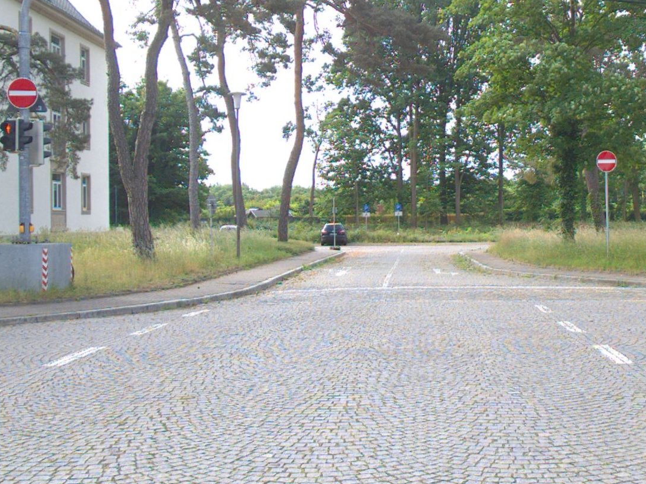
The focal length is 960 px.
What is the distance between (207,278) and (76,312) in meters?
7.96

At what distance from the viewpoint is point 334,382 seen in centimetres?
918

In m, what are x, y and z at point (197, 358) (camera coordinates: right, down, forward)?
(-1.40, 1.25, 11.08)

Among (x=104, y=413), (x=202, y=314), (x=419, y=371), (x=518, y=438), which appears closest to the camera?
(x=518, y=438)

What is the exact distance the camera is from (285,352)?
1143 cm

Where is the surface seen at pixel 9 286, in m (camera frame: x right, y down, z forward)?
(-6.06, 0.82, 19.49)

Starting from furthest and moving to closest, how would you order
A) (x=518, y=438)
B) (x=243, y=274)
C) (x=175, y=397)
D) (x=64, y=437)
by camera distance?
(x=243, y=274)
(x=175, y=397)
(x=64, y=437)
(x=518, y=438)

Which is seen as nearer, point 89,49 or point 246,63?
point 246,63

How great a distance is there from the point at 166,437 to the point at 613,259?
864 inches

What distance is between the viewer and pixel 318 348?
38.2ft

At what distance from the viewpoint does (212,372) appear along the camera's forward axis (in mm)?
10225

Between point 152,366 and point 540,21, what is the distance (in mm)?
23658

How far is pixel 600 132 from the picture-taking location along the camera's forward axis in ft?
115

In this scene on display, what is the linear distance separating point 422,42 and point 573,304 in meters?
32.6

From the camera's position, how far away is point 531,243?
35.1 m

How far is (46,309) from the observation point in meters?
18.6

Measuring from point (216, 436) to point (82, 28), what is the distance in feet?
166

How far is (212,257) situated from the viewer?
96.4 feet

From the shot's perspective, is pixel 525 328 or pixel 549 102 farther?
pixel 549 102

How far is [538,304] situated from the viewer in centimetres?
1755

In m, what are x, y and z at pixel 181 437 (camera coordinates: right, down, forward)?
(-1.01, 1.33, 7.05)

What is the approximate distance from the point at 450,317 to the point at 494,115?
1995 cm

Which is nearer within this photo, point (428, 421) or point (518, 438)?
point (518, 438)
